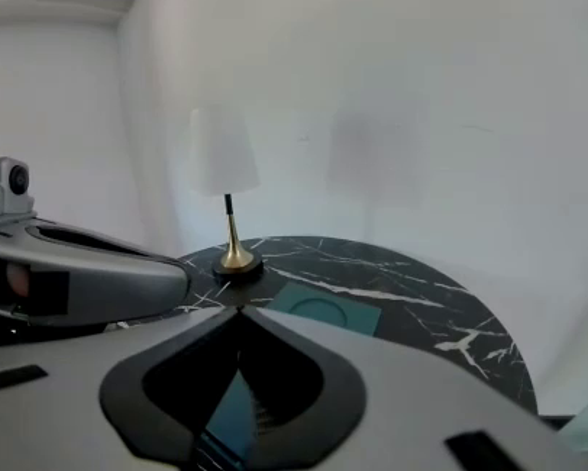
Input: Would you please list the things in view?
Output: Table lamp, dark marbled table, teal square item, gripper, white wall
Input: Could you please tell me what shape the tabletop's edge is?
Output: The tabletop has a rounded, curved edge.
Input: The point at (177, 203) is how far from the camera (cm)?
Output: 102.7 centimeters
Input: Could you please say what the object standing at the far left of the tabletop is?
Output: A table lamp
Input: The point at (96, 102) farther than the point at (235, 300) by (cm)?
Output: 41.8 centimeters
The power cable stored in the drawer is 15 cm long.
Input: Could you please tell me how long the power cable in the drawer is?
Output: 15 cm
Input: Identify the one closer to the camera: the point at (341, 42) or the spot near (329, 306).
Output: The spot near (329, 306)
